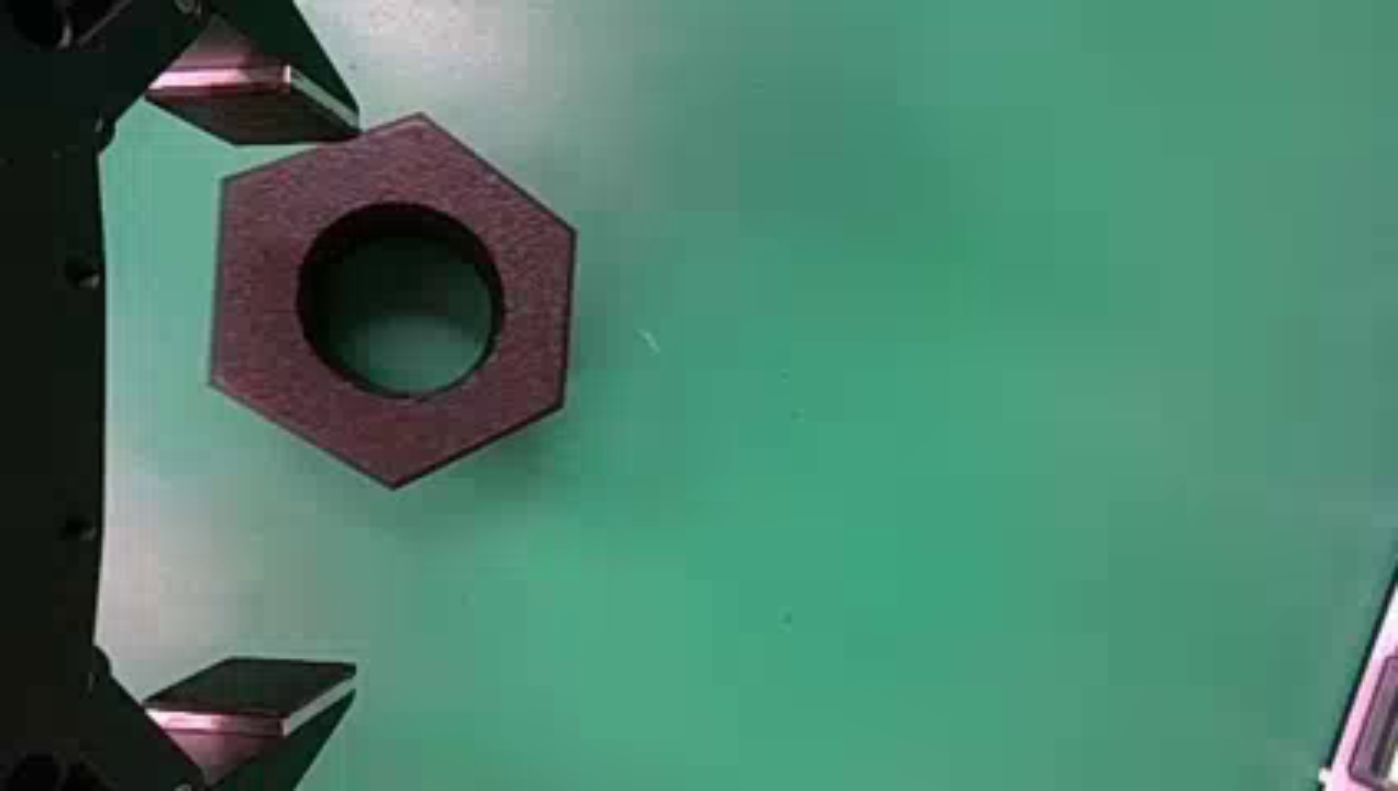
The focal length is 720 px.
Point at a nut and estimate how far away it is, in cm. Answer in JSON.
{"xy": [400, 173], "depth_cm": 18.2}
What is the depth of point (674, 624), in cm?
26.7
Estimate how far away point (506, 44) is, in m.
0.237
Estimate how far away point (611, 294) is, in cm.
25.3
